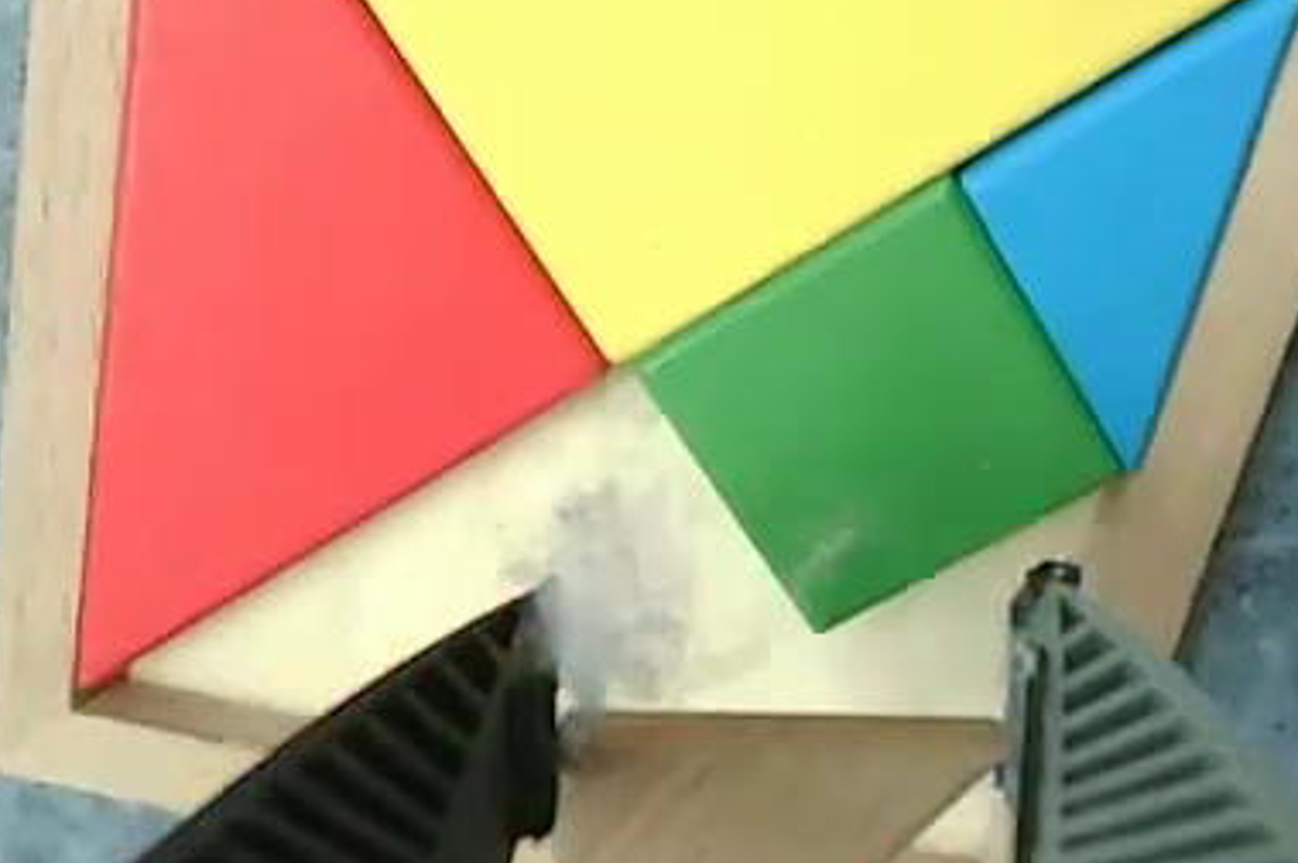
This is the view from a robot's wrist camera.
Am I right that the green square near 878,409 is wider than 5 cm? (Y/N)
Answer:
N
